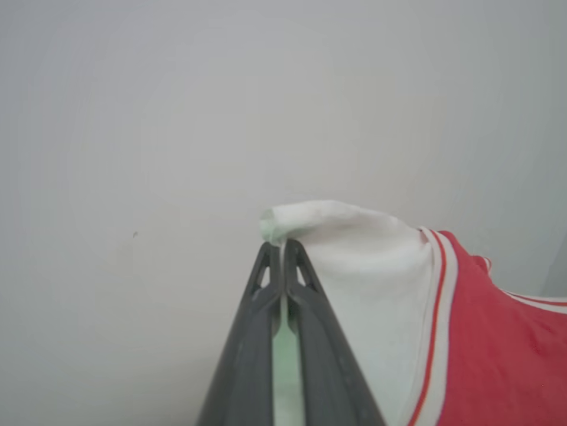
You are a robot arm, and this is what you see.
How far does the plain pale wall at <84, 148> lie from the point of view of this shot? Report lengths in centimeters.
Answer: ~32.5 cm.
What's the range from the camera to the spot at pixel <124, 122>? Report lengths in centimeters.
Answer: ~33.2 cm.
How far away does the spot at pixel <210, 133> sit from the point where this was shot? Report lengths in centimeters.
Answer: ~35.6 cm.
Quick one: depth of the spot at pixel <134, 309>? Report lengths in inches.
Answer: ~15.2 in.
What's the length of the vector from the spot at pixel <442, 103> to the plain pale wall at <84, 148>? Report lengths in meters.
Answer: ~0.485 m.
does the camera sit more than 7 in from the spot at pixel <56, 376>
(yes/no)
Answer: Yes.
